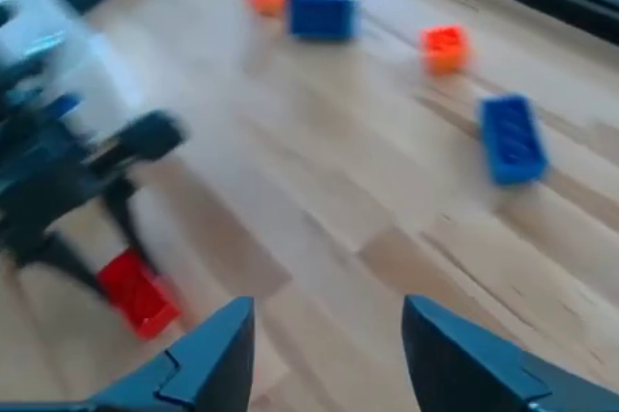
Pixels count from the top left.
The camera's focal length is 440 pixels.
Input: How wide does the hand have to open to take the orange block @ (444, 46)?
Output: about 3.7 cm
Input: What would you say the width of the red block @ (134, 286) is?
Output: about 3.5 cm
